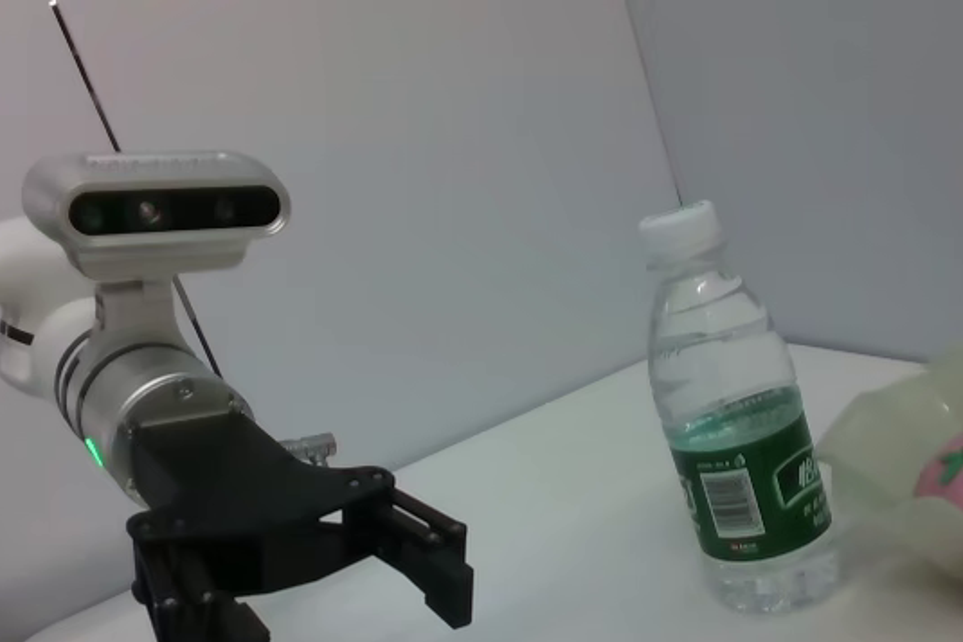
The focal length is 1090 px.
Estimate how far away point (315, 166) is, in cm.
80.6
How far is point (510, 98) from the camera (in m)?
0.847
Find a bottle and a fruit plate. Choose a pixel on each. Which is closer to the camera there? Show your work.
Bottle: pixel (722, 369), depth: about 44.6 cm
Fruit plate: pixel (897, 427), depth: about 51.7 cm
Compare the depths: 44.6 < 51.7
Closer: bottle
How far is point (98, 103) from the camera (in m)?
0.746
